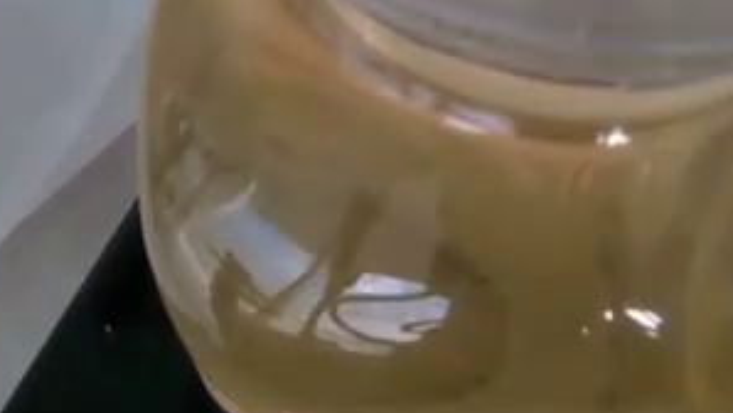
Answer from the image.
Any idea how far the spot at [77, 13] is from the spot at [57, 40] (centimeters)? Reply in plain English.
The Euclidean distance from the spot at [77, 13] to the spot at [57, 40] measures 0.8 centimeters.

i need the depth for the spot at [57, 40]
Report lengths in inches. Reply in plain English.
Looking through the camera, the spot at [57, 40] is about 7.3 inches away.

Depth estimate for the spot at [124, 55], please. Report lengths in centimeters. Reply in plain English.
From the viewpoint of this photo, the spot at [124, 55] is 18.8 centimeters away.

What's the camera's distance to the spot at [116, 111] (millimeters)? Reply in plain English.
In camera coordinates, the spot at [116, 111] has a depth of 188 millimeters.

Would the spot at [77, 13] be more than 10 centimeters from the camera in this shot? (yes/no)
yes

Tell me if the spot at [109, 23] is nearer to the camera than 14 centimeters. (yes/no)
no

